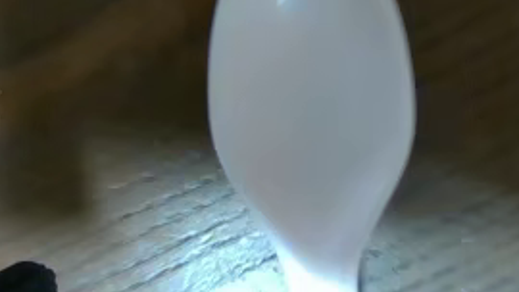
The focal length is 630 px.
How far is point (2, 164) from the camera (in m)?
0.11
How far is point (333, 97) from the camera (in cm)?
10.3
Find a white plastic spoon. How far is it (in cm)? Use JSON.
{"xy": [310, 87], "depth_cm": 10.2}
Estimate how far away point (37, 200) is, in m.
0.11
